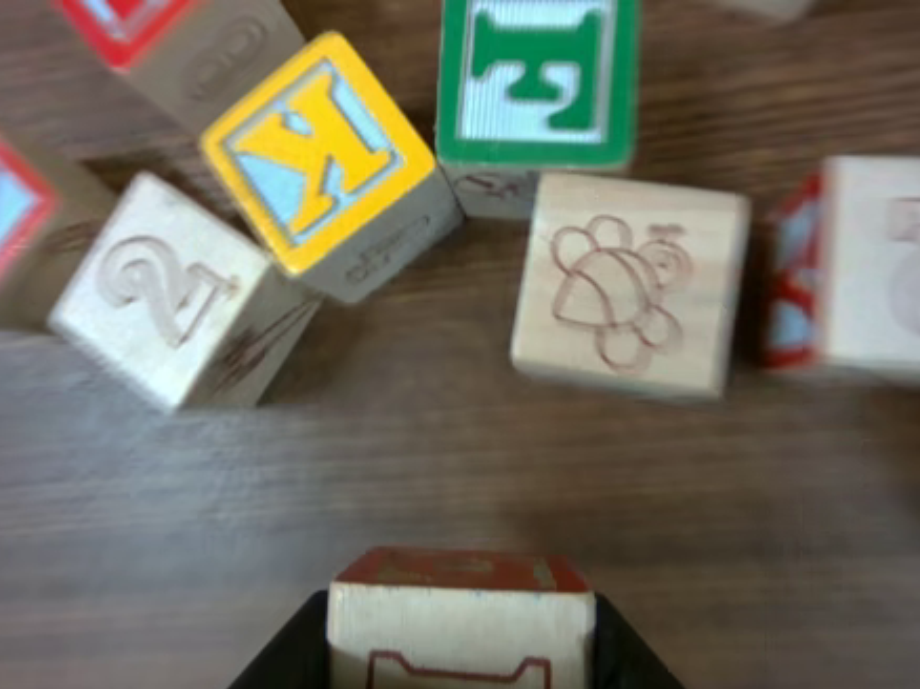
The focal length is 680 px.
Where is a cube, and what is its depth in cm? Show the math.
Pixel: (320, 158)
Opposite edges: (262, 85), (400, 268)
Size in the image = √((400 − 262)² + (268 − 85)²) = 229 px
True size ≈ 4.0 cm
Distance from the camera = focal length × true size / size in the image = 680 × 4.0 / 229 = 11.9 cm
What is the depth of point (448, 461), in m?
0.14
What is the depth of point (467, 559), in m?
0.10
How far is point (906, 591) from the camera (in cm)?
12.2
